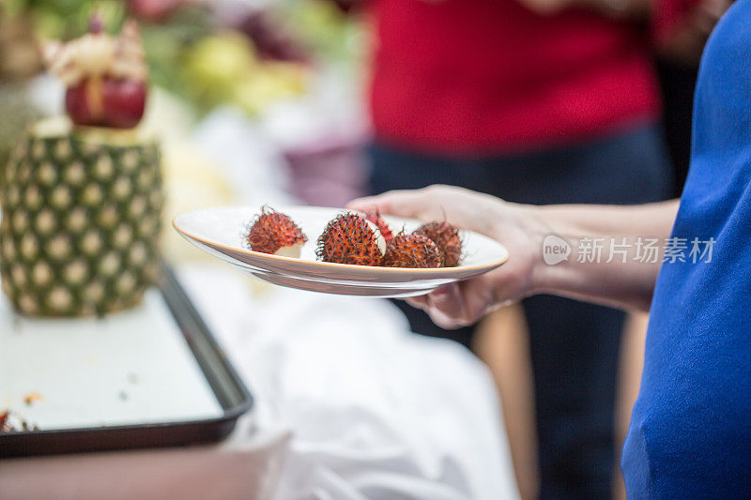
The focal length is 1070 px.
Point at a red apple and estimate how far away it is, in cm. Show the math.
Position in the image: (106, 102)
Edge pixels: (65, 103), (145, 100)
Size in the image = sqrt((145 - 65)^2 + (103 - 100)^2) = 80 px
Actual size ≈ 7.1 cm
Distance from the camera = focal length * actual size / size in the image = 1070 * 7.1 / 80 = 95.0 cm
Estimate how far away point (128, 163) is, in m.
0.966
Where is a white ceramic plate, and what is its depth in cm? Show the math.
Position in the image: (325, 274)
Edge pixels: (178, 232), (502, 263)
Size in the image = sqrt((502 - 178)^2 + (263 - 232)^2) = 325 px
Actual size ≈ 21.1 cm
Distance from the camera = focal length * actual size / size in the image = 1070 * 21.1 / 325 = 69.5 cm
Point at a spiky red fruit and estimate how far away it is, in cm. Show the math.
Position in the image: (351, 241)
Edge pixels: (318, 237), (384, 247)
Size in the image = sqrt((384 - 318)^2 + (247 - 237)^2) = 67 px
Actual size ≈ 4.4 cm
Distance from the camera = focal length * actual size / size in the image = 1070 * 4.4 / 67 = 70.3 cm
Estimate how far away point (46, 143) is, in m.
0.937
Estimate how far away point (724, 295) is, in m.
0.691
